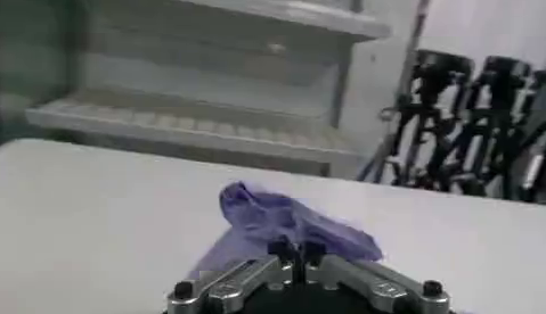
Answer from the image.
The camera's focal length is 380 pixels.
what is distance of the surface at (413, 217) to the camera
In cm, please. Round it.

58

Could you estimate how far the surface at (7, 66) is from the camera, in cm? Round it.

86

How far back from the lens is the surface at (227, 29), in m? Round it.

1.29

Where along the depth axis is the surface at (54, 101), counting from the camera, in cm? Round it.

107

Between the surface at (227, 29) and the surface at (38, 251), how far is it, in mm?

1077

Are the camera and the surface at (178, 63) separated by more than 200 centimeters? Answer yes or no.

no

